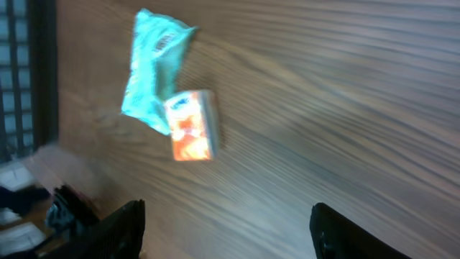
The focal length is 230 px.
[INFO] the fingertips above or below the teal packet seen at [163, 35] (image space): Below.
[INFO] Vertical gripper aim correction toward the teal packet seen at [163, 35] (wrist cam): Up.
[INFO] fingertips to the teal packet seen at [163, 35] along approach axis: 8 inches.
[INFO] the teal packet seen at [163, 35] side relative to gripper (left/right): Left.
